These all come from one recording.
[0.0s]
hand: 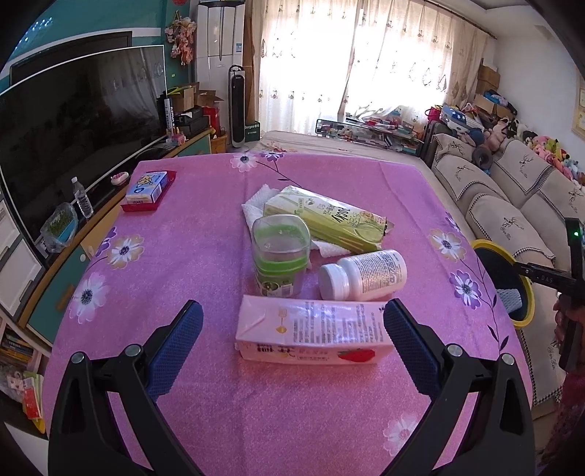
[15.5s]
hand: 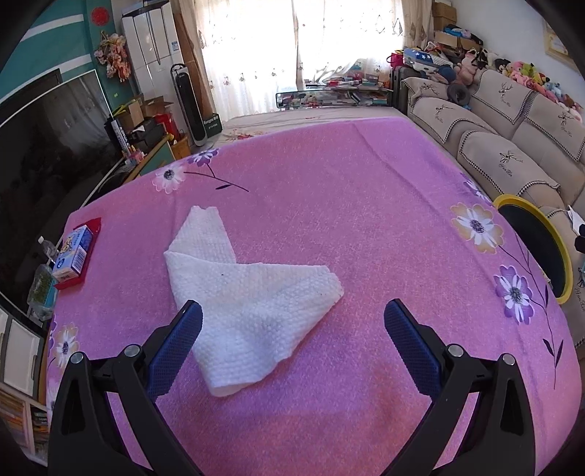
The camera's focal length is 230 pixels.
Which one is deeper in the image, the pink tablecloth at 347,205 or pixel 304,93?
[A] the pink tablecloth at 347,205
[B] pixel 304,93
B
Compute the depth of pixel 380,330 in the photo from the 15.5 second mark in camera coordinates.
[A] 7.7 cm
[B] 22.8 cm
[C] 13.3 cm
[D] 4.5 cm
C
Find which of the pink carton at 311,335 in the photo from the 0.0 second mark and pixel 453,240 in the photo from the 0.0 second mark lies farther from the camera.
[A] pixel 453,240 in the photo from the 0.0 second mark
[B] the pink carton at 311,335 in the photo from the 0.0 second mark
A
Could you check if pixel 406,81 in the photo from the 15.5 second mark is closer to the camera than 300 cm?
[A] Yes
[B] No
A
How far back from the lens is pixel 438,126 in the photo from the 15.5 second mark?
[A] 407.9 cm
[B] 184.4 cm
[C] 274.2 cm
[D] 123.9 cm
D
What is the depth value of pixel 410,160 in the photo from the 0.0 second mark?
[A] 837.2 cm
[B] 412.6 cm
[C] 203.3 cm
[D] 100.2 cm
C
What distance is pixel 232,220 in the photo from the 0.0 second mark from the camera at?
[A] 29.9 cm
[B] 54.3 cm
A
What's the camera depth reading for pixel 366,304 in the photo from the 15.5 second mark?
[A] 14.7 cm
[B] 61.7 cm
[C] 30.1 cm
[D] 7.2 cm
A
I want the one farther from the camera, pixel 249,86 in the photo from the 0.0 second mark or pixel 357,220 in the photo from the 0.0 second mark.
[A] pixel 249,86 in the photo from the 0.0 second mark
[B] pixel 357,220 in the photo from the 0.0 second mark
A
